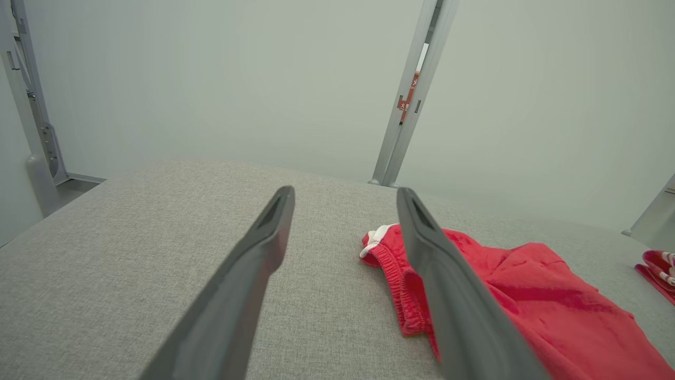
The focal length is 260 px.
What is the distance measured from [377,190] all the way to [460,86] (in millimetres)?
430

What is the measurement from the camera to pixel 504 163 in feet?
2.580

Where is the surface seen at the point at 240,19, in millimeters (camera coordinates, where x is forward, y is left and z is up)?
(610, 232, 389)

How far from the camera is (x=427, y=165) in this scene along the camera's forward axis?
78.9 cm

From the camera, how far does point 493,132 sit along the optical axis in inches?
29.15

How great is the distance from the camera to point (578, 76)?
669mm

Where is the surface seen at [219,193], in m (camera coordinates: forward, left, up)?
(0.357, 0.163, -0.018)

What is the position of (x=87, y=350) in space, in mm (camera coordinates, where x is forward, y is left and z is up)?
(169, 176, -120)

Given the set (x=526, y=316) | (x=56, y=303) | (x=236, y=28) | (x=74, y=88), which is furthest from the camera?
(x=74, y=88)

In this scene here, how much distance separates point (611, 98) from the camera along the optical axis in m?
0.695

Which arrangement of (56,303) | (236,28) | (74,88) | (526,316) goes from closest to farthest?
(56,303) → (526,316) → (236,28) → (74,88)

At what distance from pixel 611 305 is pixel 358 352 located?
0.870 feet

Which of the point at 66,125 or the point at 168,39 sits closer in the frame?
the point at 168,39

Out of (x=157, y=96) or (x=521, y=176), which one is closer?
(x=157, y=96)

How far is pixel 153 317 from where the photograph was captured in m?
0.197

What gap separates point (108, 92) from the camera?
681 mm

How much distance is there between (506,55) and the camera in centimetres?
64.8

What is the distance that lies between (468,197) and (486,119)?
0.259 meters

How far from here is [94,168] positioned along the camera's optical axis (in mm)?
786

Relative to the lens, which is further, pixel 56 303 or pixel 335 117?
pixel 335 117

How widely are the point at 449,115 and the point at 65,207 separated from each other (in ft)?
2.638

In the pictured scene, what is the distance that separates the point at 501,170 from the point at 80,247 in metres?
0.954

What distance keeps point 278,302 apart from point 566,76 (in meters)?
0.895
